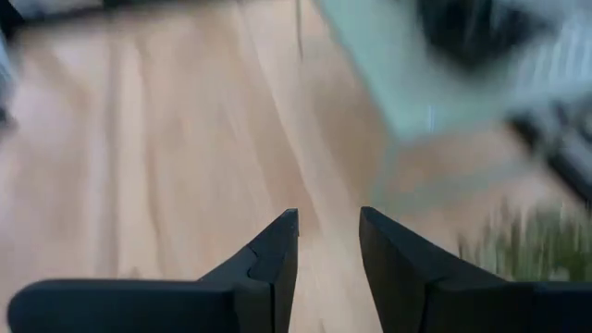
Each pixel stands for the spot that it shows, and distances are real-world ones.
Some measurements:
The estimated distance from pixel 355,61 to pixel 215,196 is 0.232 metres.
Between pixel 355,61 and pixel 215,196, the one that comes first in depth is pixel 355,61.
By my estimate, pixel 524,31 is 0.255 metres from the camera.
Pixel 177,143 sits 0.428 metres from the camera.
From the lens, pixel 133,78 is about 0.509 metres away.
The camera sees pixel 576,203 at a depth of 0.347 metres.
Measured point to point, pixel 177,143 and pixel 524,31 are 0.415 metres apart.
Pixel 536,120 sits 0.389 metres from the camera.
